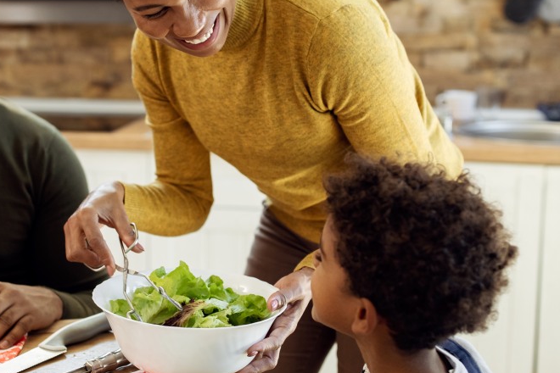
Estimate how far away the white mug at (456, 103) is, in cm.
304.5
